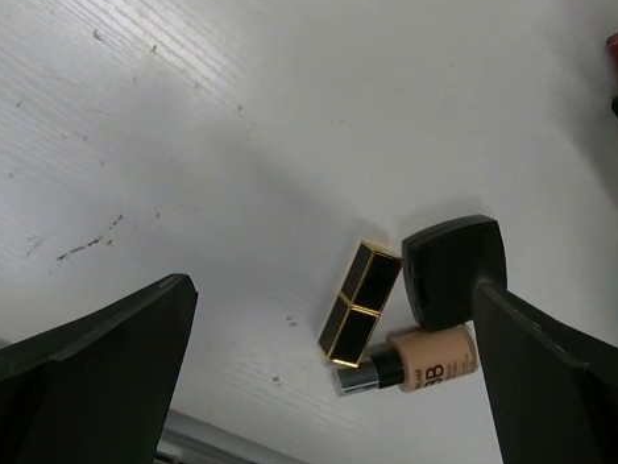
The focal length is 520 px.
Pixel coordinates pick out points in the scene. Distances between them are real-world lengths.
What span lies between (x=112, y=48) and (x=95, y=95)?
0.98 inches

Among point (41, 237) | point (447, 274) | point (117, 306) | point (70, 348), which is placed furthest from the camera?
point (447, 274)

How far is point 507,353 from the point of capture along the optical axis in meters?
0.114

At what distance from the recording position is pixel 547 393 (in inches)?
3.54

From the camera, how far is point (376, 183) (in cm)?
31.7

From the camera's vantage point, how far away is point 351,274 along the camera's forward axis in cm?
32.3

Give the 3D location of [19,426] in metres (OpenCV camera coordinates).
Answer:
(-0.041, 0.028, 0.077)

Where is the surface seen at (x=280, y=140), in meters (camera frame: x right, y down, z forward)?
(-0.016, -0.052, 0.295)

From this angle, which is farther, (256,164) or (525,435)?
(256,164)

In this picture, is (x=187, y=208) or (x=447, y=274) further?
(x=447, y=274)

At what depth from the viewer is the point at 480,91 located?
0.320 m

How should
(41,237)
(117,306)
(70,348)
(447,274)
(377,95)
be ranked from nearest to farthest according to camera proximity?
(70,348), (117,306), (41,237), (377,95), (447,274)

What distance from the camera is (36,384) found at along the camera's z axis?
0.266 ft

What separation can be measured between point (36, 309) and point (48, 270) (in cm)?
2.2

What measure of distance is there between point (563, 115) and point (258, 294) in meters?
0.237

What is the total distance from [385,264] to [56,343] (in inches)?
9.17

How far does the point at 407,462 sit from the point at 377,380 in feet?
0.338

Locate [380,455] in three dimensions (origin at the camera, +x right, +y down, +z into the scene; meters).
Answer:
(0.052, 0.163, 0.373)

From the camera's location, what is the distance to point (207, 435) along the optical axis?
336 millimetres

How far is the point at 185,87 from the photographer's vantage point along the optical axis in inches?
10.85

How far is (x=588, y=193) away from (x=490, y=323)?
0.289 metres

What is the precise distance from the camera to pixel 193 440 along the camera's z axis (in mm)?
337
